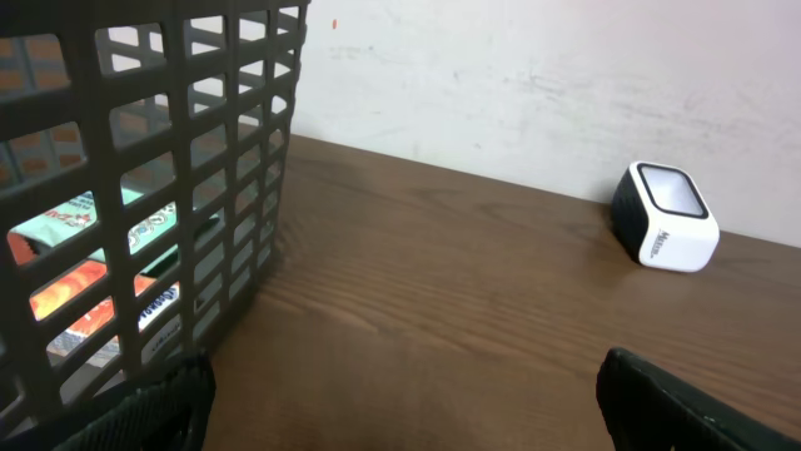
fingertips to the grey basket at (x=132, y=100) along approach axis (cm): 5.7
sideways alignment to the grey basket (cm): left: 8.3
